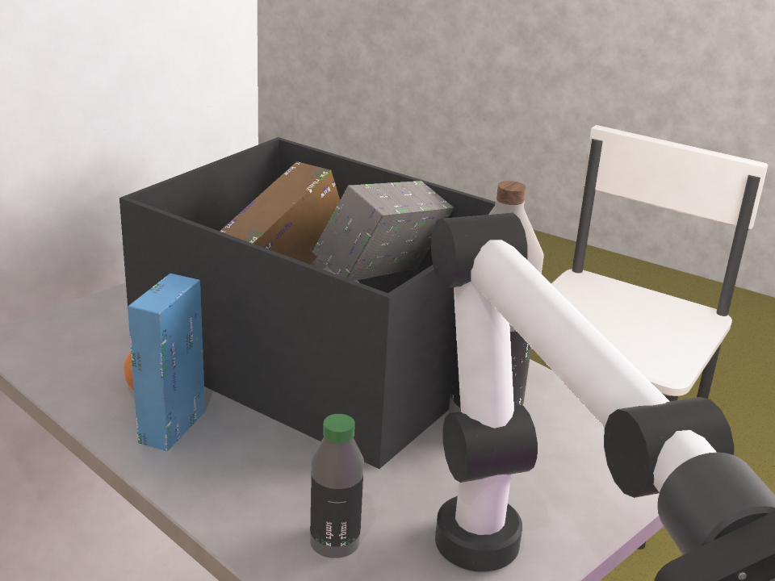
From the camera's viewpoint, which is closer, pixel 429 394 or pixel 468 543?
pixel 468 543

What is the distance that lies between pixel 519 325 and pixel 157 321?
0.41 m

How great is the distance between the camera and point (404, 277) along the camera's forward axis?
1412 mm

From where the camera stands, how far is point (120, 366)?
1308 mm

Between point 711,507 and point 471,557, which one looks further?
point 471,557

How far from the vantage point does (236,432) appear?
1.20 meters

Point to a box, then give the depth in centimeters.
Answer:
(167,360), 111.1 centimeters

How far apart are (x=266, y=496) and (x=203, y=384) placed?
18.0 centimetres

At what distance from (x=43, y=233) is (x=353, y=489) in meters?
0.71

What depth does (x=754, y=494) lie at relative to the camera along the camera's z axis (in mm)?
644

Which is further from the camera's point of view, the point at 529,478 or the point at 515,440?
the point at 529,478

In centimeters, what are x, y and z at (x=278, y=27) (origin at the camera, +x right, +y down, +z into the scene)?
(-45.9, -111.0, 429.2)

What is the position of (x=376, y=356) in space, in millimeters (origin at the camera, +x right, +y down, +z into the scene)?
(-12, 70, 1087)

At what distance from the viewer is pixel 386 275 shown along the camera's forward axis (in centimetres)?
142.9

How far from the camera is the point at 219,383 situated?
1258mm

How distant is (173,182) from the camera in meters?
1.30

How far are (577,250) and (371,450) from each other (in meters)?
1.58

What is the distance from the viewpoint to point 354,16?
4.07m
